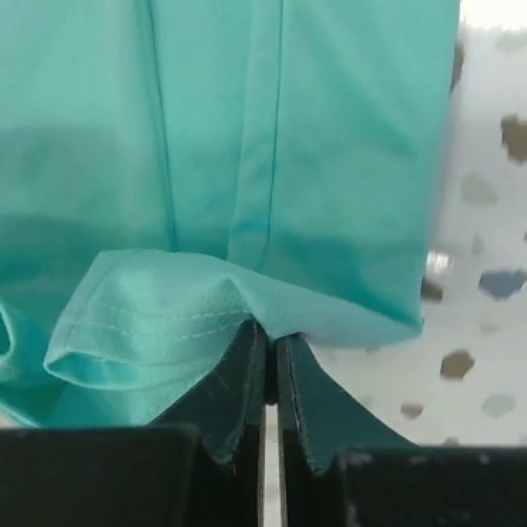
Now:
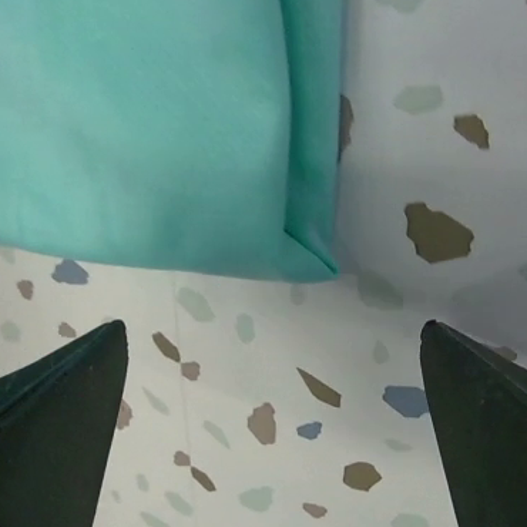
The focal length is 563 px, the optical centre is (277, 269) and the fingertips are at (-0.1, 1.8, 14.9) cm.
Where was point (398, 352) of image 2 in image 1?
[491, 242]
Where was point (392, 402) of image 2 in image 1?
[486, 287]
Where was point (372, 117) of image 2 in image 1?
[478, 60]
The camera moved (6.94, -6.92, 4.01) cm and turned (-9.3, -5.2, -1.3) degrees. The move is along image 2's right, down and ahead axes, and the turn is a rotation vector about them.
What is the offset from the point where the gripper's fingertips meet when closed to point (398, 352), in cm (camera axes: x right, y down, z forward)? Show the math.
In image 1: (491, 242)
Lens distortion: small
Corrected for the turn = (491, 242) rotated by (9.3, 5.2, 1.3) degrees = (559, 152)
Shift in y = 152 − 352 = -200 px
Pixels from centre = 152 − 269 = -117 px
Depth = (focal length × move down − pixels from centre × move ahead) ÷ shift = (563 × (-6.92) − (-117) × 4.01) ÷ (-200) = (-3895.96 − (-469.17)) ÷ (-200) = -3426.79 ÷ (-200) = 17.1 cm
Right of the camera = (x − centre x) × depth ÷ focal length = (398 − 277) × 17.1 ÷ 563 = 3.7 cm
Down from the camera = (y − centre y) × depth ÷ focal length = (352 − 269) × 17.1 ÷ 563 = 2.5 cm
From the fingertips = (right, down, depth) − fingertips = (3.7, 2.5, 17.1) − (-0.1, 1.8, 14.9) = (3.8, 0.7, 2.2) cm
If I closed now, would that point be between the fingertips? no
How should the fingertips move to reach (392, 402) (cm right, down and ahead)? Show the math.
In image 1: (486, 287)
Lens distortion: small
Corrected for the turn = (486, 287) rotated by (9.3, 5.2, 1.3) degrees = (549, 200)
Shift in y = 200 − 402 = -202 px
Pixels from centre = 200 − 269 = -69 px
Depth = (focal length × move down − pixels from centre × move ahead) ÷ shift = (563 × (-6.92) − (-69) × 4.01) ÷ (-202) = (-3895.96 − (-276.69)) ÷ (-202) = -3619.27 ÷ (-202) = 17.9 cm
Right of the camera = (x − centre x) × depth ÷ focal length = (392 − 277) × 17.9 ÷ 563 = 3.7 cm
Down from the camera = (y − centre y) × depth ÷ focal length = (402 − 269) × 17.9 ÷ 563 = 4.2 cm
From the fingertips = (right, down, depth) − fingertips = (3.7, 4.2, 17.9) − (-0.1, 1.8, 14.9) = (3.8, 2.4, 3.0) cm
If I closed now, would that point be between the fingertips? no
